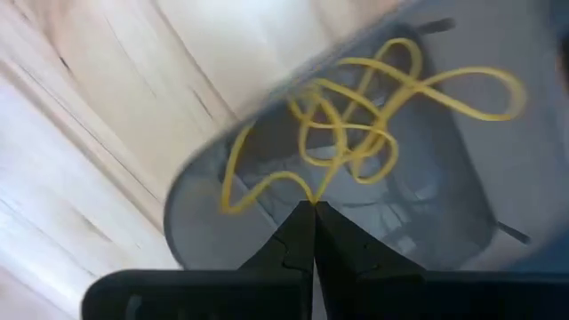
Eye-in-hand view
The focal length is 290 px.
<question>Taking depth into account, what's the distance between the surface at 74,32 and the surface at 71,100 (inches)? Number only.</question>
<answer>1.2</answer>
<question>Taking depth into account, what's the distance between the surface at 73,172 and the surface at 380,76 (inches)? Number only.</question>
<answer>6.5</answer>
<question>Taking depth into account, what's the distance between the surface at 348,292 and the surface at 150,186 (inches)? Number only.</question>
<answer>4.9</answer>
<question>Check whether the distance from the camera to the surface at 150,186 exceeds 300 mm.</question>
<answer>No.</answer>
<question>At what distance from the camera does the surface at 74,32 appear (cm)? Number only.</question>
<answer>12.6</answer>
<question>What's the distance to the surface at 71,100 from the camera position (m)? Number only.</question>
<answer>0.135</answer>
